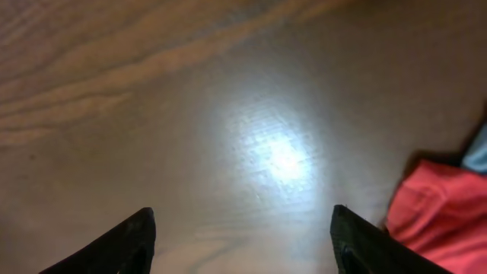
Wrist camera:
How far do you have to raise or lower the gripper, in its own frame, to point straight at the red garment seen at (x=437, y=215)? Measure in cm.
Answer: 5.8 centimeters down
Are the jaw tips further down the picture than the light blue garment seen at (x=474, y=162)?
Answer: Yes
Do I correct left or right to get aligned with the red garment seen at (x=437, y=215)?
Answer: Right
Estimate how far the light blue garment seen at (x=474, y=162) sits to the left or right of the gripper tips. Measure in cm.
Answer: 15.5 centimeters right
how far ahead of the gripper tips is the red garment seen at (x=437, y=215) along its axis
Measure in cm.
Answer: ~7.0 centimeters
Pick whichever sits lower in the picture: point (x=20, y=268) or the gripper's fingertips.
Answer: Point (x=20, y=268)
